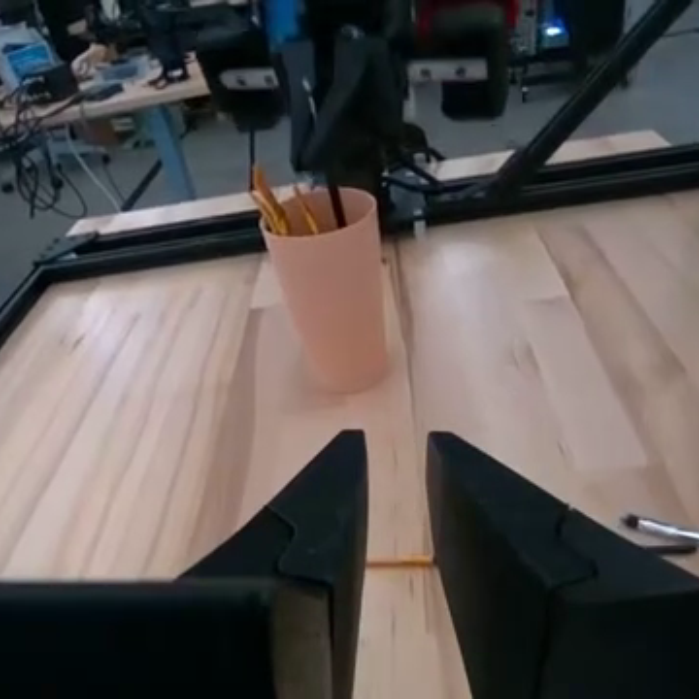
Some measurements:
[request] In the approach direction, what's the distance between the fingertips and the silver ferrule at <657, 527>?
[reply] 7.1 inches from the fingertips.
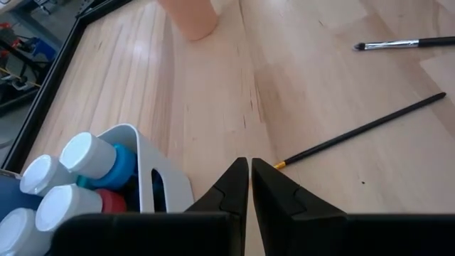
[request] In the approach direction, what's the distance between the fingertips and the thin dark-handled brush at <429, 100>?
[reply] 3.0 inches from the fingertips.
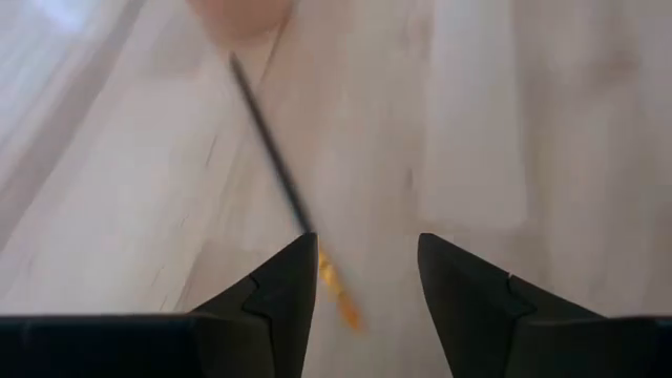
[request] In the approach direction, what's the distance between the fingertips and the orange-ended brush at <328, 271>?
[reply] 0.8 inches from the fingertips.
